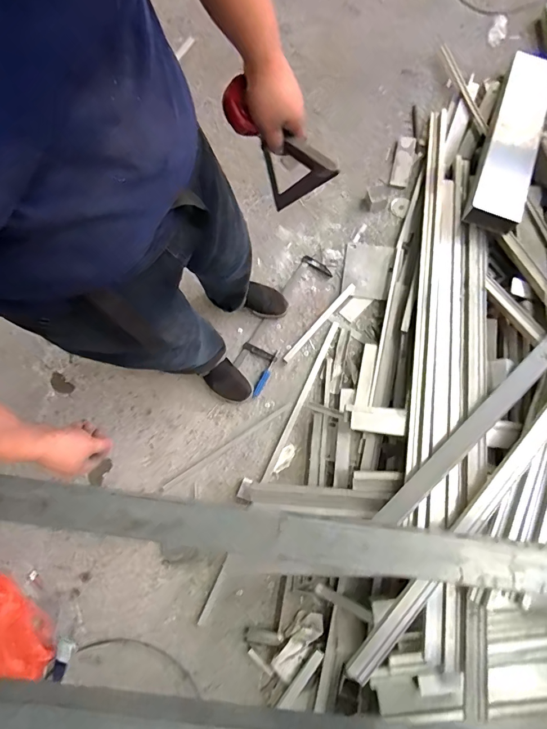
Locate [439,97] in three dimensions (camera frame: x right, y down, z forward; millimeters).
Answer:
(636, -1023, 1497)

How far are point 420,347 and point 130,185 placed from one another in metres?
1.065

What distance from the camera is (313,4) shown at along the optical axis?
65.40 inches

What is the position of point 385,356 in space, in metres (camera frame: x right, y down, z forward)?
(0.359, -0.024, 1.254)

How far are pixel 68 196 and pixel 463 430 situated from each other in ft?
3.611

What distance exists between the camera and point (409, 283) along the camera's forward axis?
4.303 feet

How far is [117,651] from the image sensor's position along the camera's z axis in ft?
3.926

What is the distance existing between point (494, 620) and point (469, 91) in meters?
1.803

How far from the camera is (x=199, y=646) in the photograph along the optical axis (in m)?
1.150

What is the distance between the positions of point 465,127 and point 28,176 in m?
1.665

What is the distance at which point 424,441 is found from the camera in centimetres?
110.4

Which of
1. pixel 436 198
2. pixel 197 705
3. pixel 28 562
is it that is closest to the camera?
pixel 197 705

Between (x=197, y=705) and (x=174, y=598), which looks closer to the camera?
(x=197, y=705)

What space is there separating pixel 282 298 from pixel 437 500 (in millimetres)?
757

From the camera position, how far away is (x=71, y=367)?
1.329 meters

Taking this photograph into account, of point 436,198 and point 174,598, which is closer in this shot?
point 174,598

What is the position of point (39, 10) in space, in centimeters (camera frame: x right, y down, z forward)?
(-12.5, -18.8, 20.8)

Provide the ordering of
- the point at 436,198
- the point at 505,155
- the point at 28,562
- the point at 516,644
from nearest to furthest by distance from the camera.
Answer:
the point at 516,644 < the point at 28,562 < the point at 436,198 < the point at 505,155

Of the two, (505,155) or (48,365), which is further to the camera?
(505,155)

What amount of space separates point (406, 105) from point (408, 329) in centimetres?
92.6

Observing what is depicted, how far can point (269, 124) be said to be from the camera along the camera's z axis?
516mm

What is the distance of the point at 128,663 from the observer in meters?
1.176

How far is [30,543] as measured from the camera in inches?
48.23
